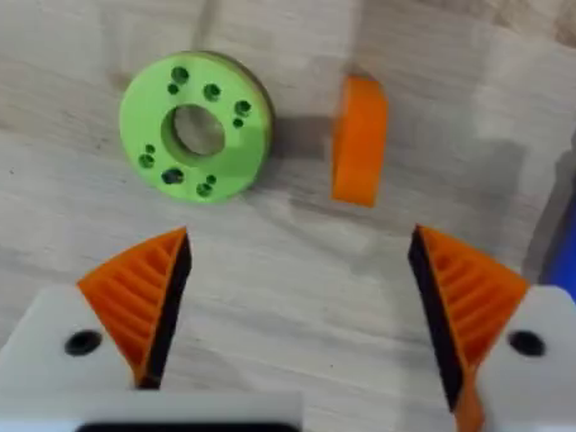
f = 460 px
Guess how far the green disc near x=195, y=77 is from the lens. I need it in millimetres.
Close to 254 millimetres.
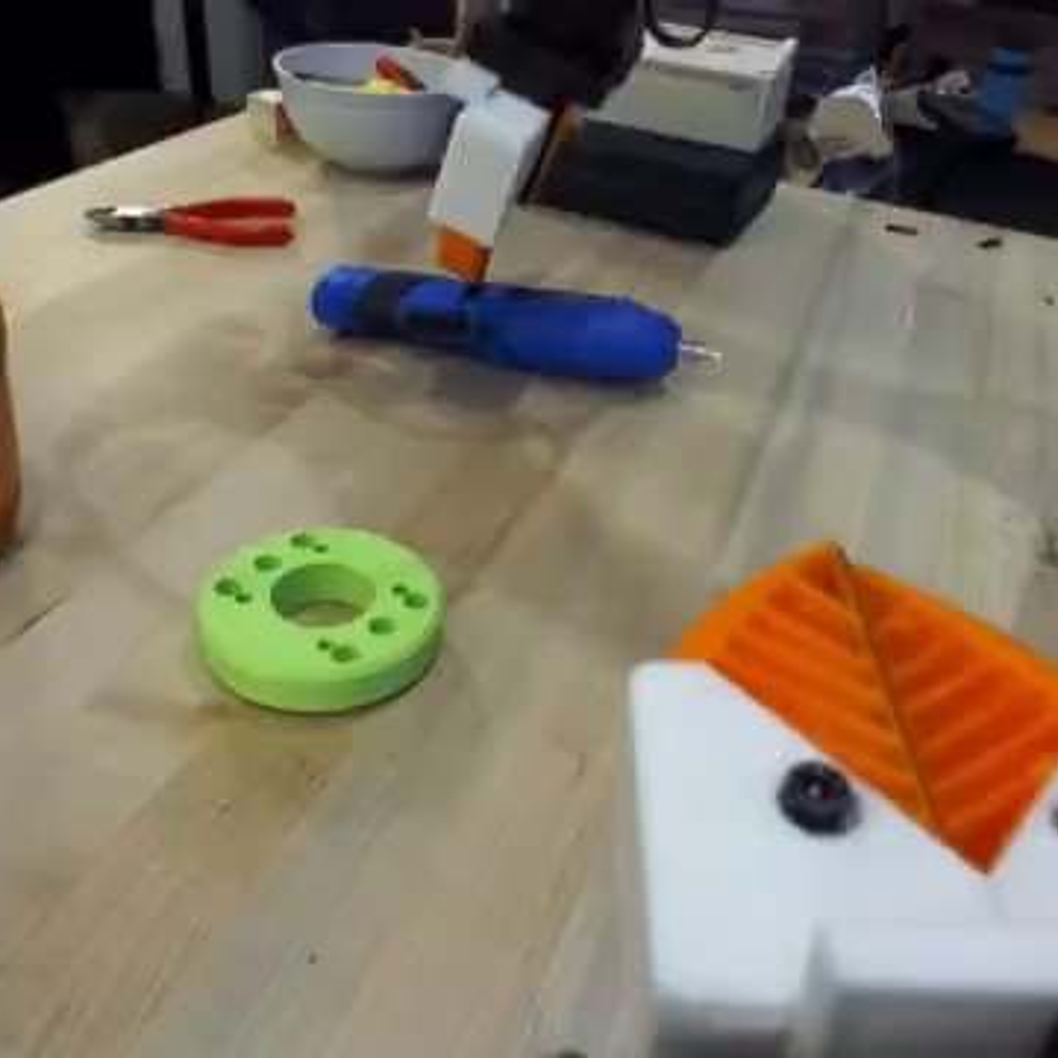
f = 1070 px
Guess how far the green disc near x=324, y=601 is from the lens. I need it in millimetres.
Close to 420 millimetres.
